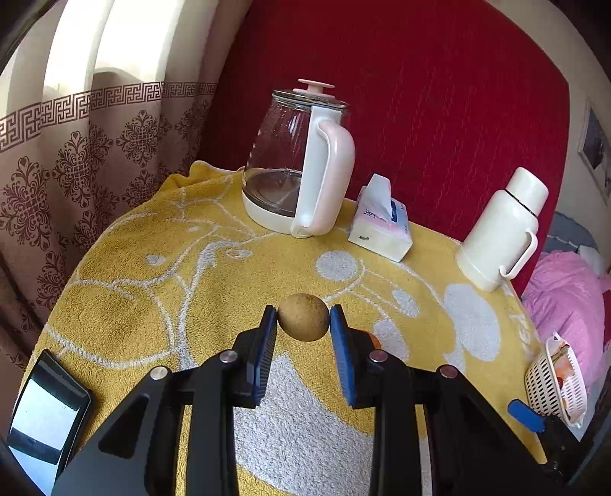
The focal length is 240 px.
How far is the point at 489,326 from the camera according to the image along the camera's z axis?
0.27m

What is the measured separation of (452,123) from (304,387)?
3.191ft

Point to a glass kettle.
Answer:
[296,163]

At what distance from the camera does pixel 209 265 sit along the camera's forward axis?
0.745ft

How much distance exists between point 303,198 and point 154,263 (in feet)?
0.60

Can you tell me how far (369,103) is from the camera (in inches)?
27.18

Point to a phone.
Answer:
(46,411)

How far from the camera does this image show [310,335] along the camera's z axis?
0.392ft

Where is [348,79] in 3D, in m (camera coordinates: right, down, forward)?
(0.162, -0.612, 0.660)

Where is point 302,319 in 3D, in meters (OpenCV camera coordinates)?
(0.000, 0.035, 0.117)

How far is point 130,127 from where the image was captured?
38.5 centimetres

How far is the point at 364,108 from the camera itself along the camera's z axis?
70.1cm

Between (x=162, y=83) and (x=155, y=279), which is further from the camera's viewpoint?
(x=162, y=83)

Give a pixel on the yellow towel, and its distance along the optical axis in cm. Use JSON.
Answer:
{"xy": [152, 289], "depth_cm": 19.4}

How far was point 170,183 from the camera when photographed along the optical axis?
1.059 ft

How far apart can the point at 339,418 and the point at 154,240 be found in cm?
26.7

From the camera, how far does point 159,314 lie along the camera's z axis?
0.17 metres

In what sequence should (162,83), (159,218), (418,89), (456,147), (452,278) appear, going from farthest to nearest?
(456,147)
(418,89)
(162,83)
(452,278)
(159,218)

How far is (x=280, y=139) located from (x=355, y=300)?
0.685ft
